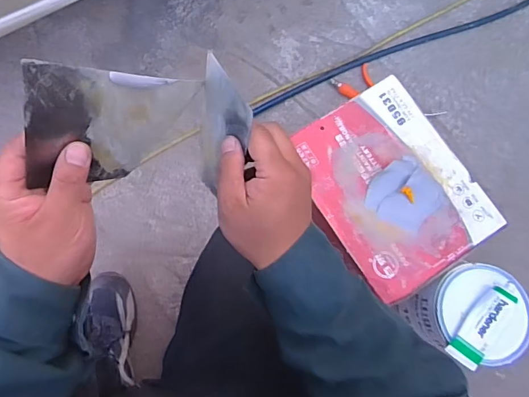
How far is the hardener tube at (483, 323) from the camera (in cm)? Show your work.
Endpoints: (511, 283), (460, 363)
Physical span ≈ 14.7 cm
Span in the image = √((511 − 460)² + (363 − 283)²) = 95 px
Focal length ≈ 450 px
Distance = focal length × physical span / span in the image = 450 × 14.7 / 95 = 69.6 cm
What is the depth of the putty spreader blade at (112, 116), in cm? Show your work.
Endpoints: (23, 86), (203, 86)
Physical span ≈ 14.1 cm
Span in the image = 203 − 23 = 180 px
Distance = focal length × physical span / span in the image = 450 × 14.1 / 180 = 35.2 cm
